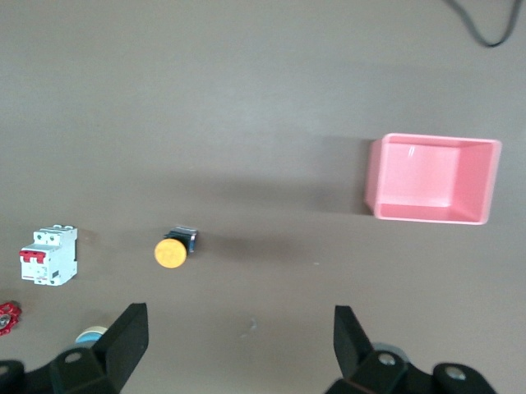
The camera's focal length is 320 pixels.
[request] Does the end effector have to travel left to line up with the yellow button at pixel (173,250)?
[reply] Yes.
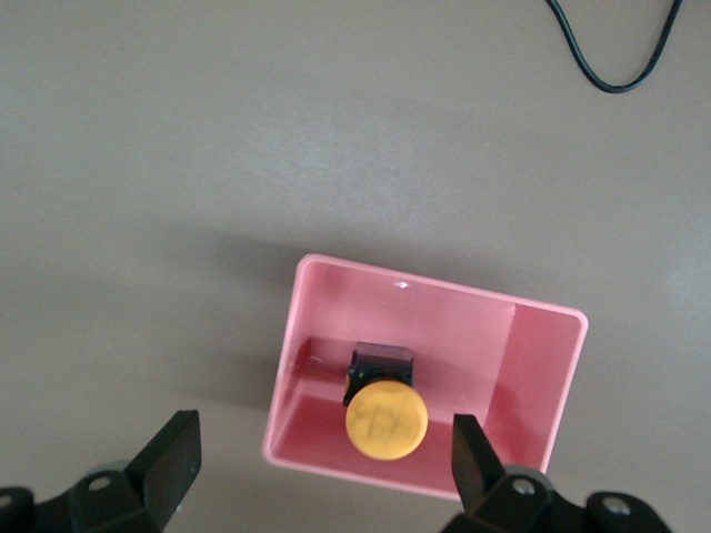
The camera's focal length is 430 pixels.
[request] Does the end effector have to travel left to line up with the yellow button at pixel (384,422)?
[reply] No.
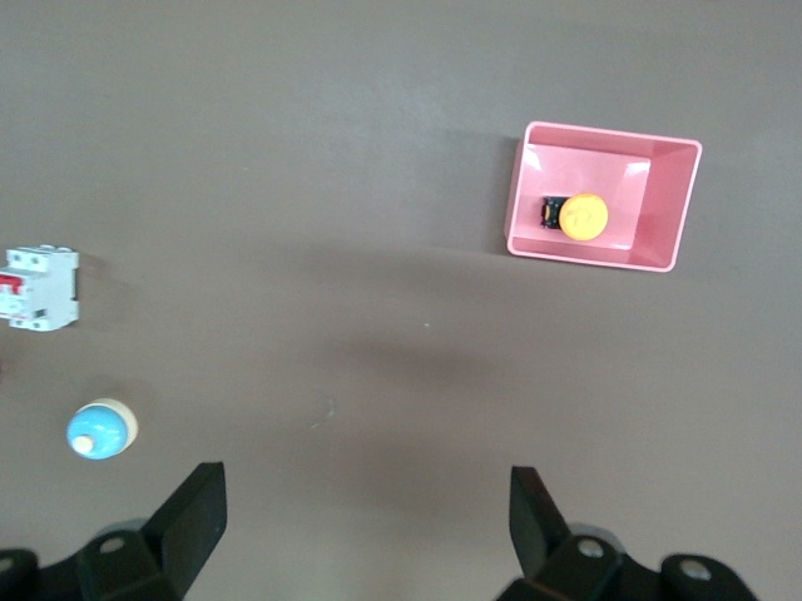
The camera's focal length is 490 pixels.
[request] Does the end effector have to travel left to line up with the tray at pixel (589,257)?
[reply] No.
